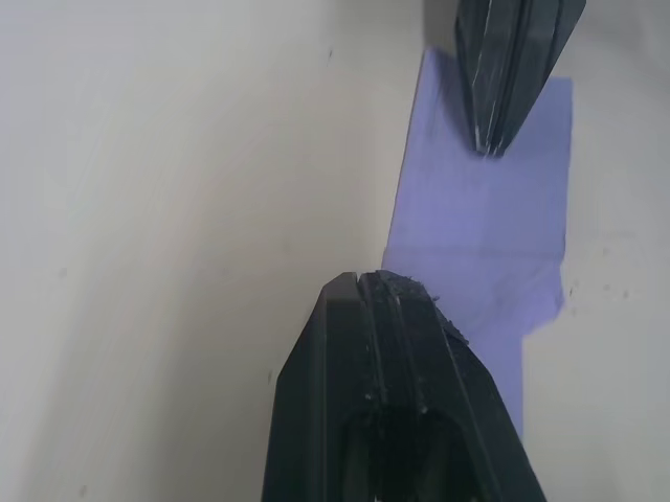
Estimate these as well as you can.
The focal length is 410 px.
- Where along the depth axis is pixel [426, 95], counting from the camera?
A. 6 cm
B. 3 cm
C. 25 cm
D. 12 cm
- D
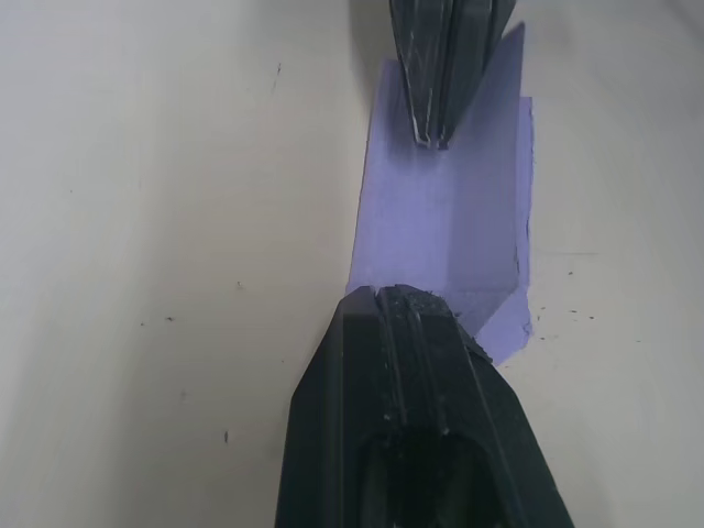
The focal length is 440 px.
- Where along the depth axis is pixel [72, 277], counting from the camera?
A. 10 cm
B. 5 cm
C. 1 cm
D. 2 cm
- A
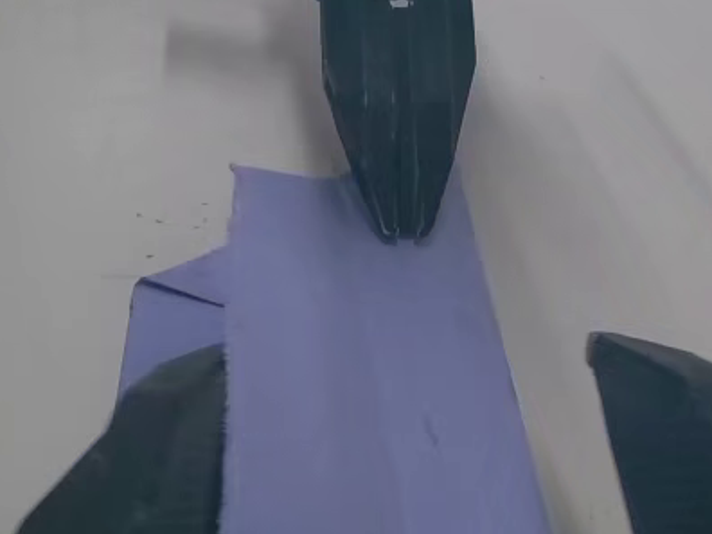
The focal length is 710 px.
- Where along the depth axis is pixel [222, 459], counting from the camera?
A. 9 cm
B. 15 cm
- A
